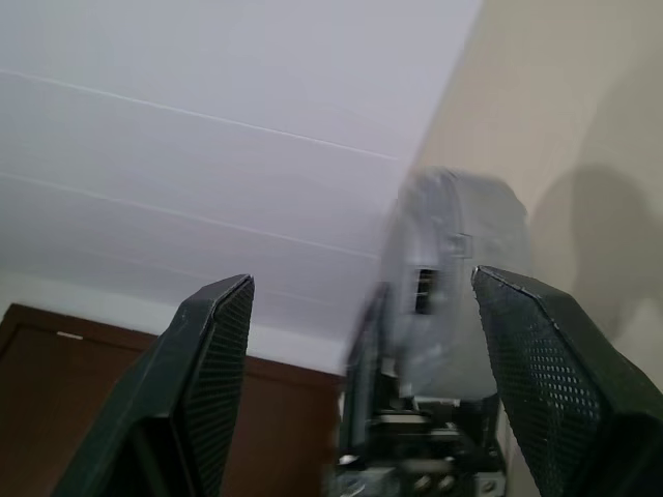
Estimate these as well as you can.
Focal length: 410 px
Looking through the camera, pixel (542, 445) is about 7.1cm away.
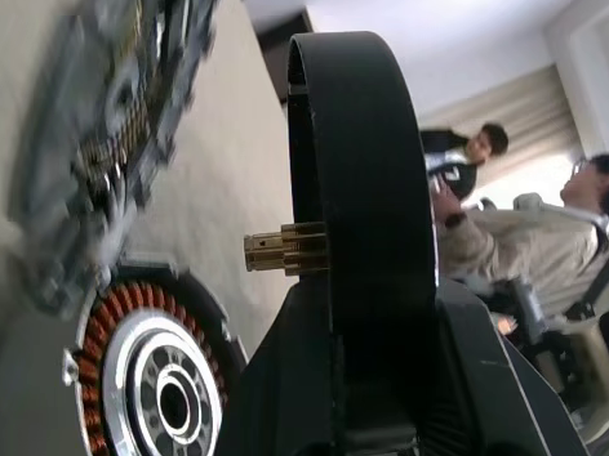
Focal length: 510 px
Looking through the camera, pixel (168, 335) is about 16.5cm away.
